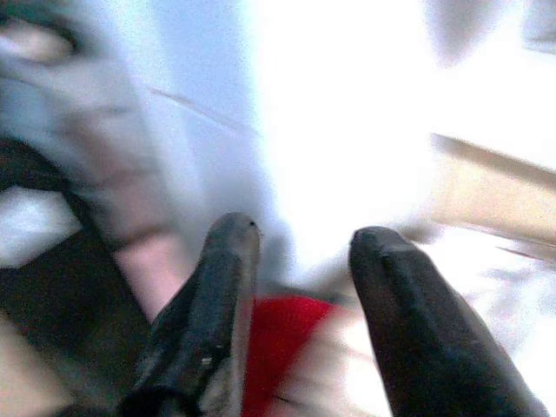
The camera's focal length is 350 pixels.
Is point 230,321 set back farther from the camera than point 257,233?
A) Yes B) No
B) No
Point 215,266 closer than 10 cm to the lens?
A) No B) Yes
B) Yes
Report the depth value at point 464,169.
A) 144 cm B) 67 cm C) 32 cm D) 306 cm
C) 32 cm
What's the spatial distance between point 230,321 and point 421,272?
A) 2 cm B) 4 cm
B) 4 cm
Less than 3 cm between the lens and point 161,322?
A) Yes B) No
B) No
